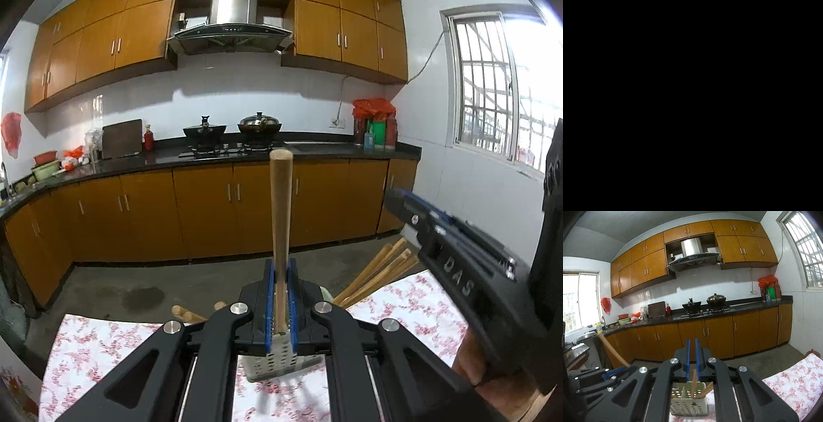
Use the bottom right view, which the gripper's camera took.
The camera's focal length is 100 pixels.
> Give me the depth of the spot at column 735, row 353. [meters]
1.322 m.
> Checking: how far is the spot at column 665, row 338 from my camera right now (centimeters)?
144.8 cm.
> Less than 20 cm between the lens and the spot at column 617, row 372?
Yes.
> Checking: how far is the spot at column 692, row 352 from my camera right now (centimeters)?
143.0 cm.
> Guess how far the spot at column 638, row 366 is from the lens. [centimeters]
150.2 cm.
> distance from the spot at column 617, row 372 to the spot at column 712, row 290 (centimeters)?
181.6 cm.
